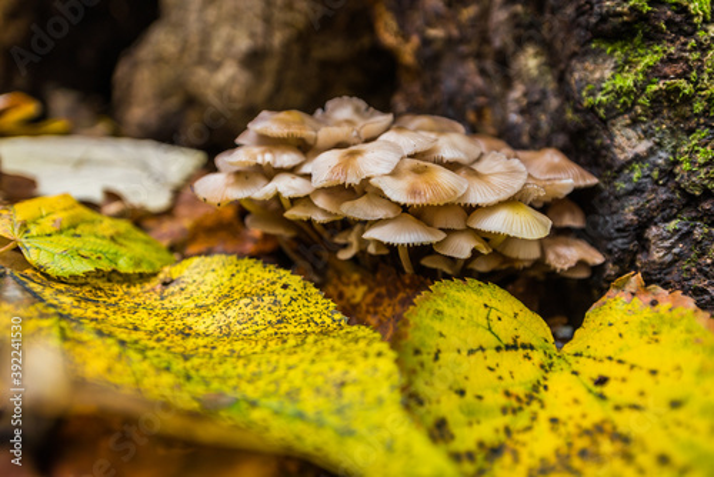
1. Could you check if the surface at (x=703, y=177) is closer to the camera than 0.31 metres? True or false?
True.
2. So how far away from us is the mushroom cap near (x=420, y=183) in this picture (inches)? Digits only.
5.1
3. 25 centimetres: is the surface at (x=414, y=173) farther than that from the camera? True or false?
False.
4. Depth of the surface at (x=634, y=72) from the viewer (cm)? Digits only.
14.3
